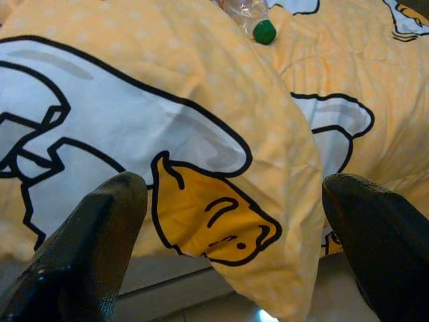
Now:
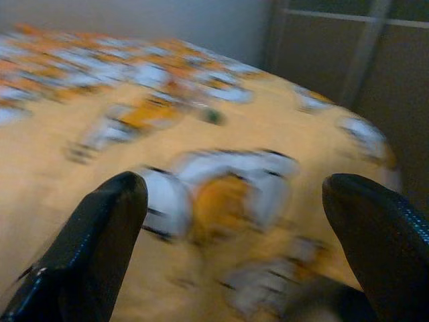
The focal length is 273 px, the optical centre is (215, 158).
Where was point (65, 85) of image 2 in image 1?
out of view
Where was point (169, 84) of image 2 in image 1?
out of view
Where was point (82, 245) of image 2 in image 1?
on the gripper
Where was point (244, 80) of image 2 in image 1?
out of view
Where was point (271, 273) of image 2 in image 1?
hidden
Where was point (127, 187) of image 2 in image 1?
on the gripper
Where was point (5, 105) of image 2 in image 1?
out of view
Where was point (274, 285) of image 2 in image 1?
hidden
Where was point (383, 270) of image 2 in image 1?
on the gripper
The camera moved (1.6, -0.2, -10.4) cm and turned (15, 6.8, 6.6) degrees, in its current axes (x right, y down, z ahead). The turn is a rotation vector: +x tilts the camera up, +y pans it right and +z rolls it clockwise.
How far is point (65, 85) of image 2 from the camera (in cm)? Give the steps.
In image 1: out of view, so can't triangulate
Estimated depth ≈ 58.7 cm
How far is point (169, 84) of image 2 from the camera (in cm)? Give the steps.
In image 1: out of view, so can't triangulate
Estimated depth ≈ 59.0 cm
